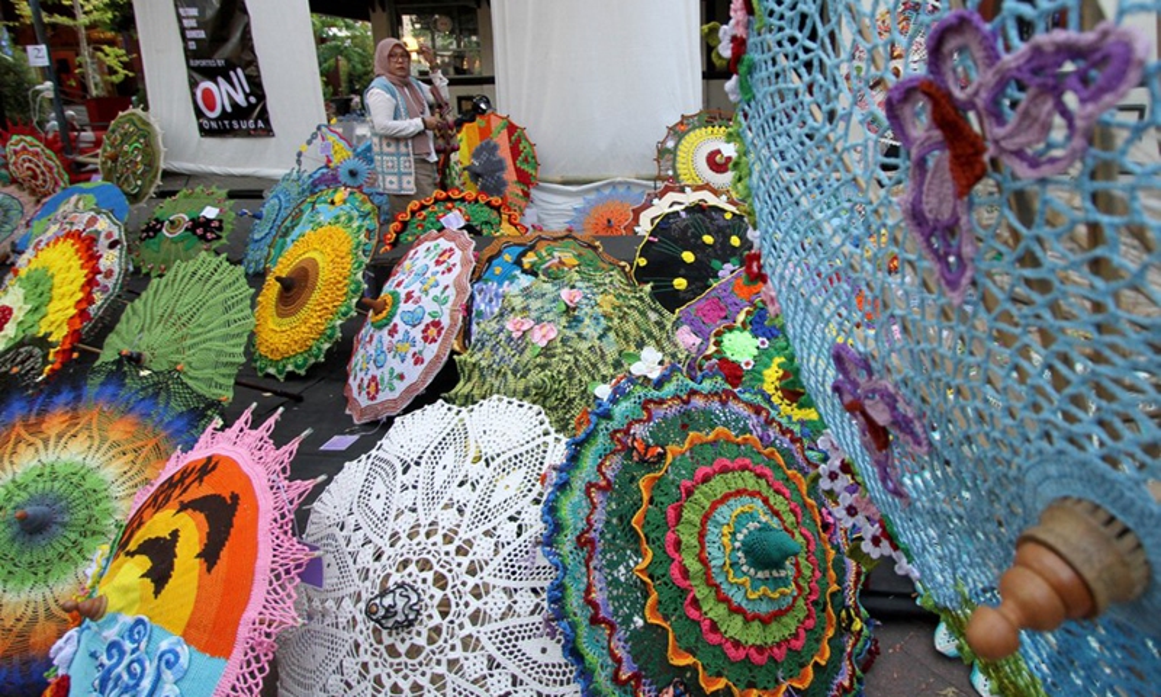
How much further away from here is the floral embroidered umbrella at (409, 327) than the green crocheted umbrella at (563, 343)?
0.54 metres

How much further away from here is the spot at pixel (711, 504) than the spot at pixel (996, 414)?
0.92 metres

How much further away from here is the spot at pixel (63, 539) than the spot at pixel (881, 151)?
1.26 metres

If you measured straight from the spot at pixel (711, 504) to the green crocheted umbrella at (563, 343) with a ruler, what would you get?
1.04 metres

